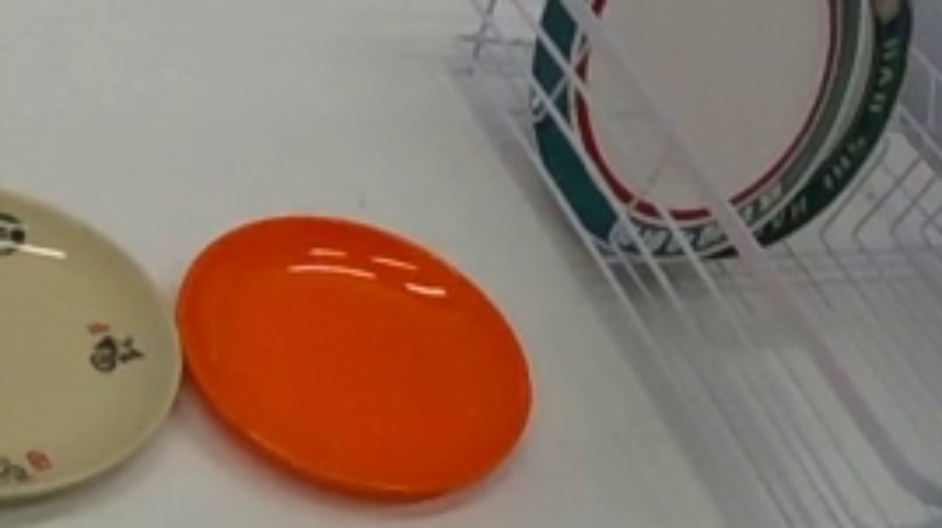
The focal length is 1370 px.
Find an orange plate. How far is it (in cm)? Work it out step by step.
Pixel: (341, 344)
Edges: (184, 290), (522, 425)
Apparent size = √((522 − 184)² + (425 − 290)²) = 364 px
Actual size ≈ 14.8 cm
Depth = focal length × actual size / apparent size = 1370 × 14.8 / 364 = 55.7 cm
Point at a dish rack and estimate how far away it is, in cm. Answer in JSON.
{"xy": [926, 389], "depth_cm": 75.5}
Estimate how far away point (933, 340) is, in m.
0.791
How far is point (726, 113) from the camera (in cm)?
64.6
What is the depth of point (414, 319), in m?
0.608
